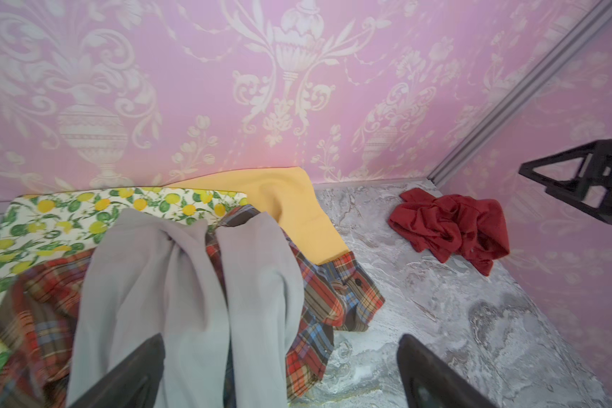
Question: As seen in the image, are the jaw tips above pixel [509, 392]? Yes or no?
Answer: Yes.

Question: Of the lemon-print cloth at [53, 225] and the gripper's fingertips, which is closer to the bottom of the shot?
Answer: The gripper's fingertips.

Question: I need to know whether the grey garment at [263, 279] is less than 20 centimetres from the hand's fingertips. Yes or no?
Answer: Yes.

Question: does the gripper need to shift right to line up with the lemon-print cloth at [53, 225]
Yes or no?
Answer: No.

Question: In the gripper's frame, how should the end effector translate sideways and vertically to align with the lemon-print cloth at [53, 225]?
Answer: 337 millimetres to the left, then 93 millimetres down.

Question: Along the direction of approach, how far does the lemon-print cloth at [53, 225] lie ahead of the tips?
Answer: About 256 millimetres.

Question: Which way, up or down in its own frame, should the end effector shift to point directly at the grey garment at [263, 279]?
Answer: Down.

